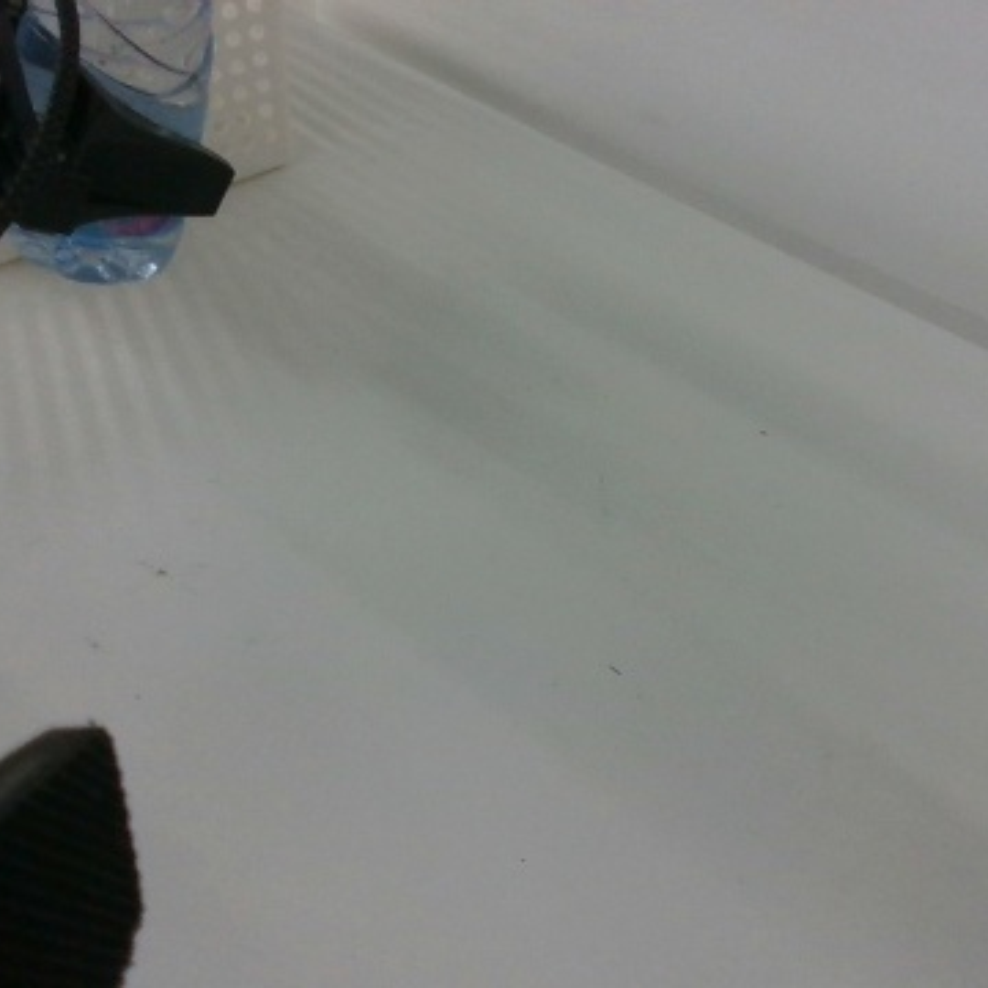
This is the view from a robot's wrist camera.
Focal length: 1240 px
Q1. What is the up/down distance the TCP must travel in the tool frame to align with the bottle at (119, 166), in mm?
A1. up by 34 millimetres

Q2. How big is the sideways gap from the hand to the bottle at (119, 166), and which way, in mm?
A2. left by 153 millimetres

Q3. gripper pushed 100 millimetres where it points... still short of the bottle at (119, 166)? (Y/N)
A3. Y

